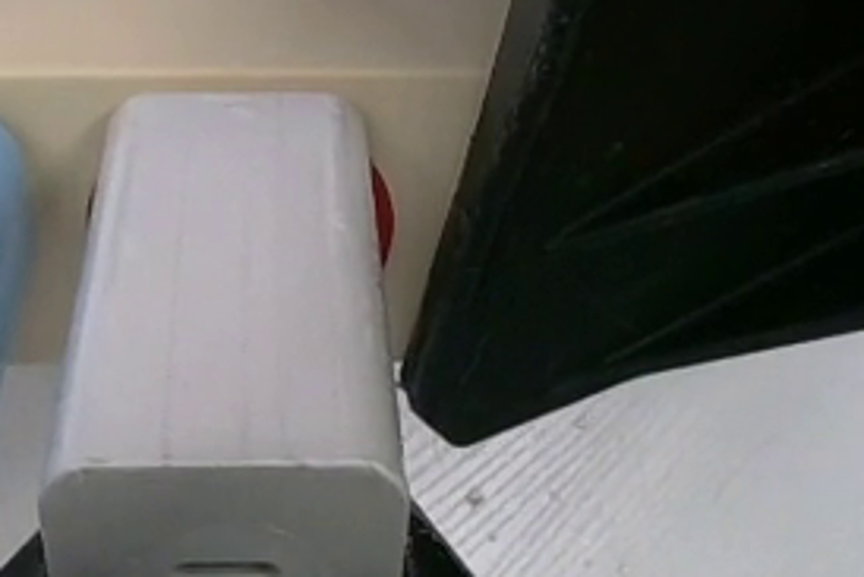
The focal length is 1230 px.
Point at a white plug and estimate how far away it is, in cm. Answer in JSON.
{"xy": [225, 499], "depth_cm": 9.5}
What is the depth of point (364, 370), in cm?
10.2
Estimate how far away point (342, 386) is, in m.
0.100
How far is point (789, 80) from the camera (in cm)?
12.3
